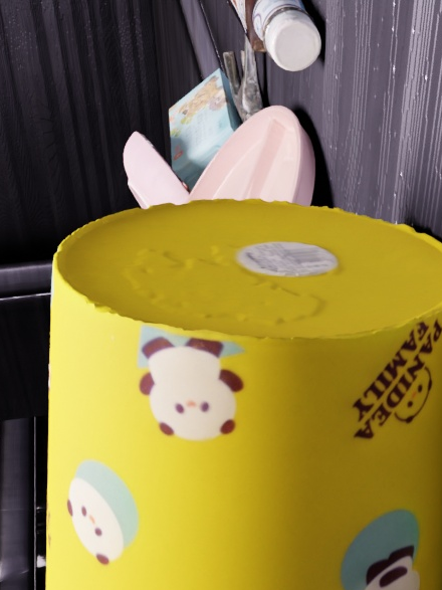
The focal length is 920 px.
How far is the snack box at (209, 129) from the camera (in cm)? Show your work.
Edge pixels: (230, 83), (171, 163)
Actual size ≈ 10.3 cm
Size in pixels = √((230 - 171)² + (163 - 83)²) = 99 px
Depth = focal length · actual size / size in pixels = 920 · 10.3 / 99 = 95.7 cm
